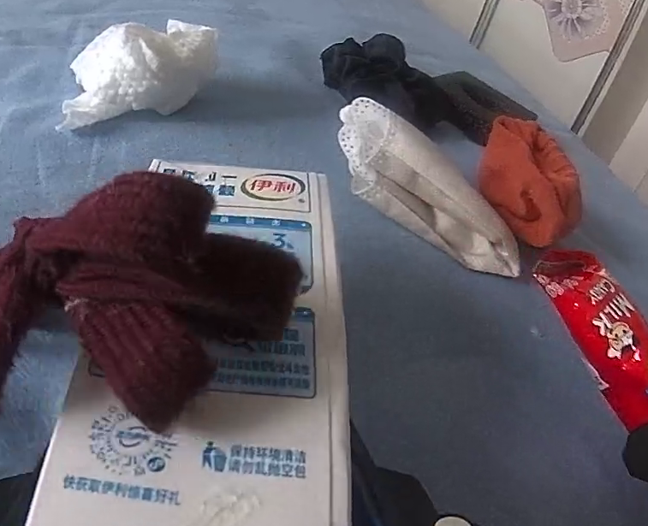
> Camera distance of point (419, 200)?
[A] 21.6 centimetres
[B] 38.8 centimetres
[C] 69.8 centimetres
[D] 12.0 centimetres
[A] 21.6 centimetres
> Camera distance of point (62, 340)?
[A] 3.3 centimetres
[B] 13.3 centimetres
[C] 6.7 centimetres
[B] 13.3 centimetres
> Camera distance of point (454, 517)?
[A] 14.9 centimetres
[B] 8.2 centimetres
[B] 8.2 centimetres
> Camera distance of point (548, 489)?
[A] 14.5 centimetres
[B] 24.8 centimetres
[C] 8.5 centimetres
[A] 14.5 centimetres
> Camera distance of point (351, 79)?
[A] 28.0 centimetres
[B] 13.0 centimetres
[A] 28.0 centimetres
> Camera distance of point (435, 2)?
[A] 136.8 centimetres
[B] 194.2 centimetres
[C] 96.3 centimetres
[B] 194.2 centimetres
